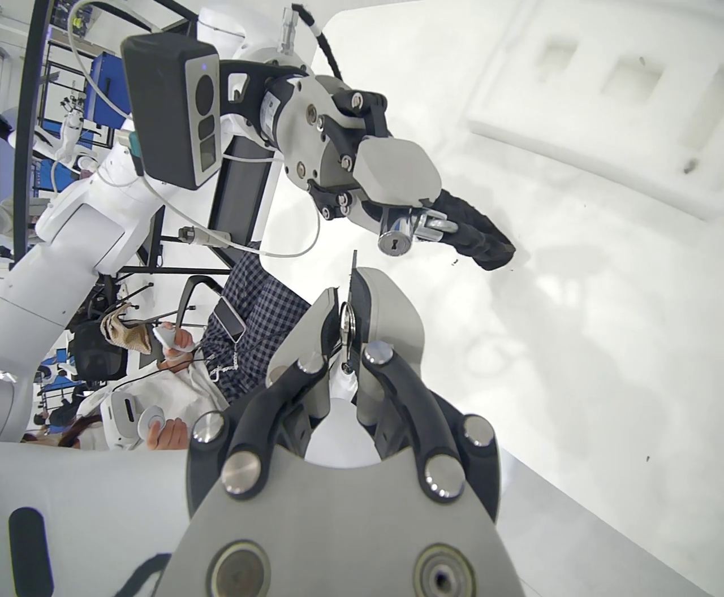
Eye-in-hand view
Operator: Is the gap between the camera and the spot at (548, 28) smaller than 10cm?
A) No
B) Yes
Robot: A
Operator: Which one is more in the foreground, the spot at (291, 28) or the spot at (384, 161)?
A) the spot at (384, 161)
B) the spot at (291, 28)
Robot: A
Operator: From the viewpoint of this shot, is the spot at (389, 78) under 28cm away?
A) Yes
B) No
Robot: B
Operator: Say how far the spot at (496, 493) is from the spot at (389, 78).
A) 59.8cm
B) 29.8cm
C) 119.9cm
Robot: A
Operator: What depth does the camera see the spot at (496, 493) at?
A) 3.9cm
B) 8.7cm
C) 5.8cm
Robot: C
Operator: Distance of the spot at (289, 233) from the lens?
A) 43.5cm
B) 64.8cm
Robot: B
